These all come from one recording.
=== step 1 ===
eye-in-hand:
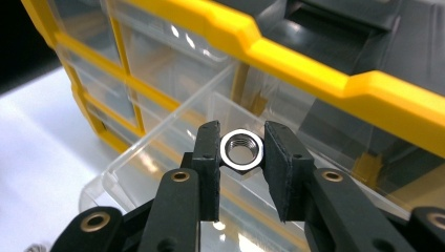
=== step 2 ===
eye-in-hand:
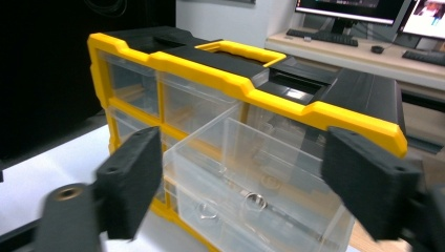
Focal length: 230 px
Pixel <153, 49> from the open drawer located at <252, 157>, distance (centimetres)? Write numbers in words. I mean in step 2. twenty-two centimetres
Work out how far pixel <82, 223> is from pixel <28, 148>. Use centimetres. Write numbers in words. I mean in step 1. forty-seven centimetres
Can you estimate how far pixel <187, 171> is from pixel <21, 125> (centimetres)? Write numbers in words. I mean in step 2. one hundred forty-seven centimetres
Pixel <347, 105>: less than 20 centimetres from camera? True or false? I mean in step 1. true
